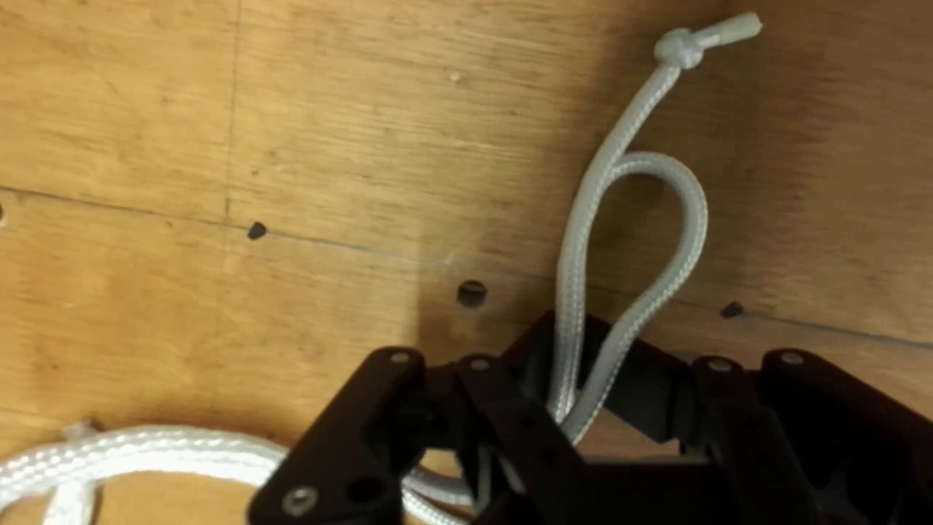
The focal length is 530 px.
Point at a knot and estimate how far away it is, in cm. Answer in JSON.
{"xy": [678, 49], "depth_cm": 14.0}
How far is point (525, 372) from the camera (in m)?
0.128
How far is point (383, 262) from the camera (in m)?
0.167
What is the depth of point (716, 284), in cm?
15.9
